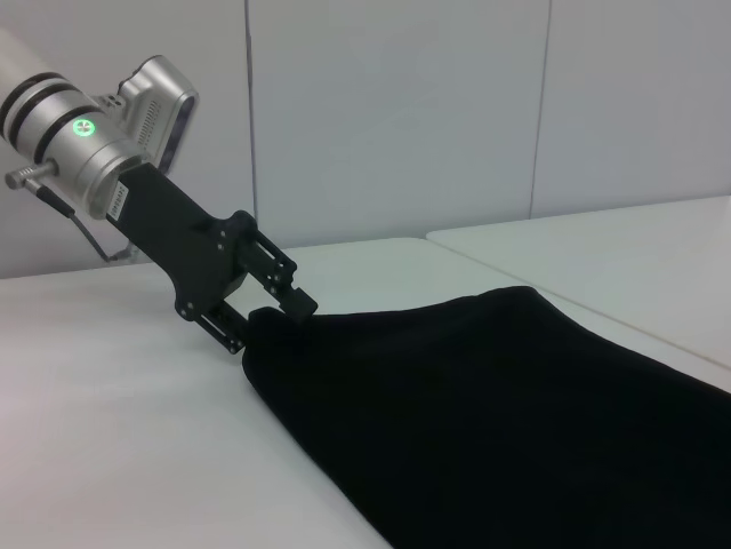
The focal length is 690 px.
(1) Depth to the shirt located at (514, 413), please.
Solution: 0.413 m
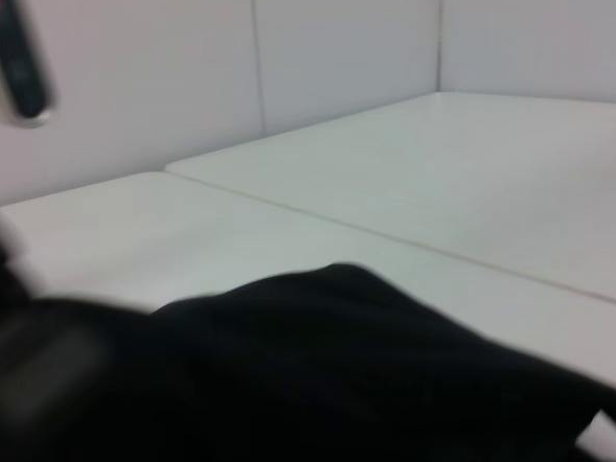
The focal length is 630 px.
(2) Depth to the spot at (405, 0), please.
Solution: 1.047 m
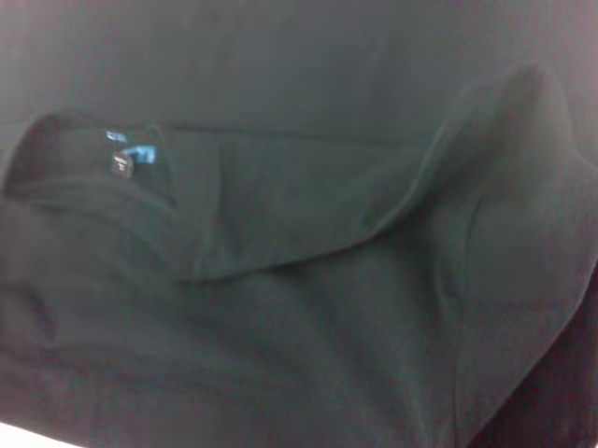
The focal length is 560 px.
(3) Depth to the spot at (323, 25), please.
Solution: 0.338 m
